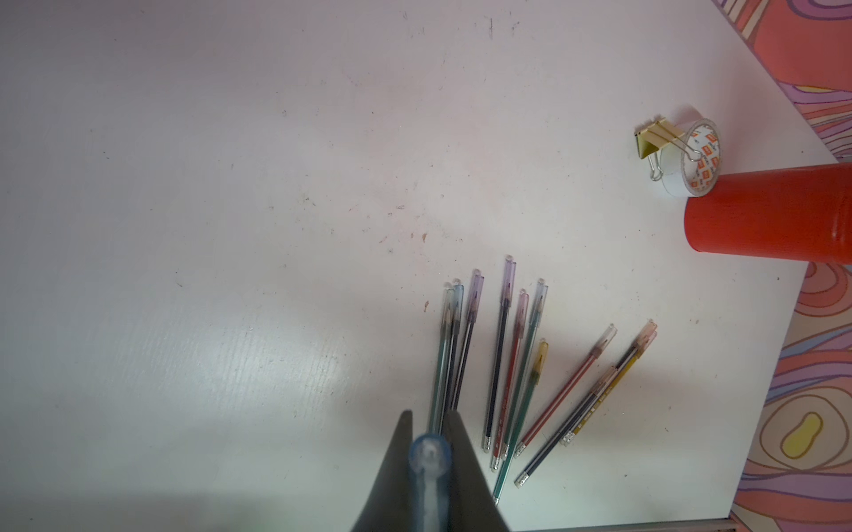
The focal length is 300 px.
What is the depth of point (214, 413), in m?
0.240
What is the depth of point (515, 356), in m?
0.339
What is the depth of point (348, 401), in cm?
27.9
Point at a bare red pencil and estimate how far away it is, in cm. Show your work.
Pixel: (610, 331)
Edges: (515, 455), (614, 327)
Span in the image = √((614 - 515)² + (455 - 327)²) = 162 px
Physical span ≈ 20.4 cm
Distance = focal length × physical span / span in the image = 300 × 20.4 / 162 = 37.8 cm
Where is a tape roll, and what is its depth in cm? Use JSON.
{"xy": [684, 176], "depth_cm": 38.3}
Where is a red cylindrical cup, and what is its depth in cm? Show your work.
Pixel: (773, 213)
Edges: (768, 170), (768, 256)
Span in the image = 256 - 170 = 86 px
Physical span ≈ 10.0 cm
Distance = focal length × physical span / span in the image = 300 × 10.0 / 86 = 34.9 cm
